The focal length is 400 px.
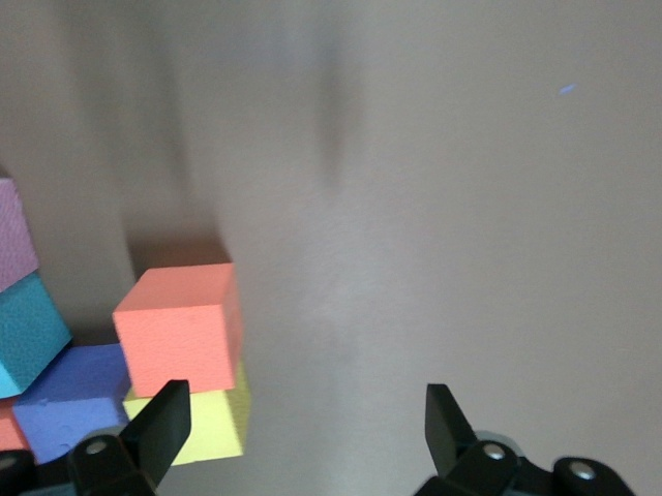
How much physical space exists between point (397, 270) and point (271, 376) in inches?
5.14

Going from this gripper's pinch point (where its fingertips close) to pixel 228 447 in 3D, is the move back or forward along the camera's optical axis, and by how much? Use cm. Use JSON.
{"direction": "forward", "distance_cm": 9.9}

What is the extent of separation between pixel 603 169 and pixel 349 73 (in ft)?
0.631

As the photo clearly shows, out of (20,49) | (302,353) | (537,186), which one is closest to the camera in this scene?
(20,49)

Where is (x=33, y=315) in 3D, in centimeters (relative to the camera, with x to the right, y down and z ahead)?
(-19.8, 4.2, 26.1)

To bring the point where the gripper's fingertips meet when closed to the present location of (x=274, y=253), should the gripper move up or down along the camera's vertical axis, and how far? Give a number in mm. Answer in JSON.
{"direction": "up", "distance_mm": 61}

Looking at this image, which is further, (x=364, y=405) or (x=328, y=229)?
(x=364, y=405)

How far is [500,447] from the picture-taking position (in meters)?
0.105

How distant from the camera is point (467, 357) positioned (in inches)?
12.97

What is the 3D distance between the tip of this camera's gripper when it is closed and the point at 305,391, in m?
0.169

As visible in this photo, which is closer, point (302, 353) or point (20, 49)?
point (20, 49)

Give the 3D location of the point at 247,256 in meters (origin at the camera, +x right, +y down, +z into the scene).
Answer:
(-0.060, 0.003, 0.279)

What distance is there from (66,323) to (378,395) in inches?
9.62

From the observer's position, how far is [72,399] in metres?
0.245

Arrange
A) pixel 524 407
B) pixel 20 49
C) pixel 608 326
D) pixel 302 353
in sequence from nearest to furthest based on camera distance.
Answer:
pixel 20 49 → pixel 302 353 → pixel 608 326 → pixel 524 407

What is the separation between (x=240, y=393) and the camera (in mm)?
289

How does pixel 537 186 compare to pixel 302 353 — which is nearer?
pixel 537 186

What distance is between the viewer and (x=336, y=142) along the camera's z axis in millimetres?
256

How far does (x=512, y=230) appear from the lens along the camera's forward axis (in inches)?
11.48

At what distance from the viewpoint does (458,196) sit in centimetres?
27.8

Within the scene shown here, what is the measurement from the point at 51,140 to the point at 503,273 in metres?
0.317

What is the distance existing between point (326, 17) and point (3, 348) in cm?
27.2

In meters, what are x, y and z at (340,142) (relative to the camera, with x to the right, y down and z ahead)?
(0.004, -0.071, 0.256)

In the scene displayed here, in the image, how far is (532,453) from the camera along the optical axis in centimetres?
38.0

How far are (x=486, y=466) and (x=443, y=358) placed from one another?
0.237m

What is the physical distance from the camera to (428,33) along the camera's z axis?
238 mm

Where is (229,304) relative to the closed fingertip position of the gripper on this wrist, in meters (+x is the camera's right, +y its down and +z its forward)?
(-0.055, -0.030, 0.086)
